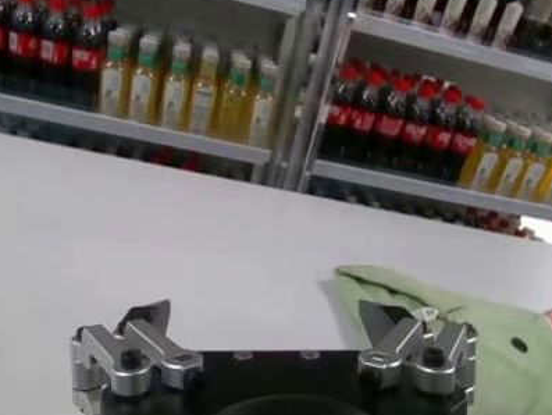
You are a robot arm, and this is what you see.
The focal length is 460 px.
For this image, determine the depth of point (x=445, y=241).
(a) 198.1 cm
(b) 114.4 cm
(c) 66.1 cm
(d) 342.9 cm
(c) 66.1 cm
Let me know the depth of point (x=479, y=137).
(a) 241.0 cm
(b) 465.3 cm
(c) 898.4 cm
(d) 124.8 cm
(d) 124.8 cm
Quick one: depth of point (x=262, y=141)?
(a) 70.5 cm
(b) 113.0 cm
(b) 113.0 cm
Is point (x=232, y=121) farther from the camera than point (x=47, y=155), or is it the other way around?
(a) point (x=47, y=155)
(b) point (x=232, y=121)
(b) point (x=232, y=121)
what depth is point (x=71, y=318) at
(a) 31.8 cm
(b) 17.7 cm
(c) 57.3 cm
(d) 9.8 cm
(a) 31.8 cm
